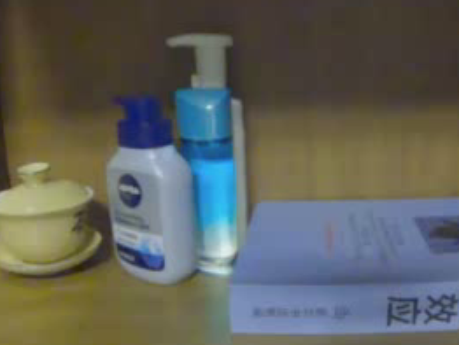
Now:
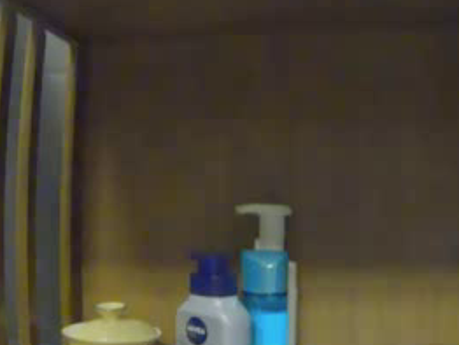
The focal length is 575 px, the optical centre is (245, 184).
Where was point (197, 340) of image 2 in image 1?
[131, 202]
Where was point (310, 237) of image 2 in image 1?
[256, 69]
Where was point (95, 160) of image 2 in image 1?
[4, 6]
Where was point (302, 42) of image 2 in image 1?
out of view
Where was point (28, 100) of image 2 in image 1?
out of view
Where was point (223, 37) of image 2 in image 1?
out of view
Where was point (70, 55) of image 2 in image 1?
out of view
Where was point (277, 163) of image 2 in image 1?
out of view
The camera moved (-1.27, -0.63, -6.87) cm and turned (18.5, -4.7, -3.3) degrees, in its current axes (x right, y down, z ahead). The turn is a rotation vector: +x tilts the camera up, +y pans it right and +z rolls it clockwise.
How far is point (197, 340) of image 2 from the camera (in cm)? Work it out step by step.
In image 1: (131, 202)
Lens distortion: too large to triangulate
Depth by eye ≈ 42.2 cm
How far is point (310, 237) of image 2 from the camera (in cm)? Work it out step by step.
In image 1: (256, 69)
Lens distortion: too large to triangulate
Depth by eye ≈ 52.5 cm
